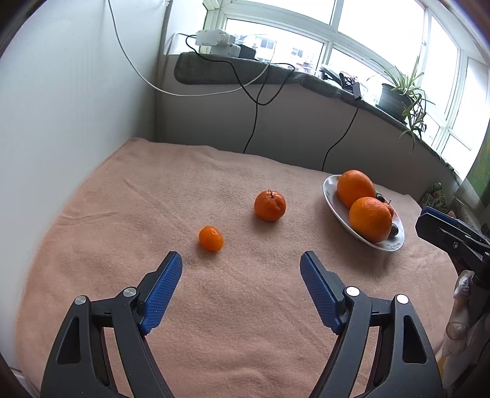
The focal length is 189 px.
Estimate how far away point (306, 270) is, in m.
0.103
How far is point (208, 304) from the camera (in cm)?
15.1
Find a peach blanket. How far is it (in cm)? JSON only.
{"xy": [245, 321], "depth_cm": 14.4}
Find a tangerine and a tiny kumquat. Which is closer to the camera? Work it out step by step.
Tangerine: at (270, 206), depth: about 23.1 cm
Tiny kumquat: at (211, 239), depth: about 19.1 cm
Comparison: 19.1 < 23.1
Answer: tiny kumquat
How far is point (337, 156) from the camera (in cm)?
50.6
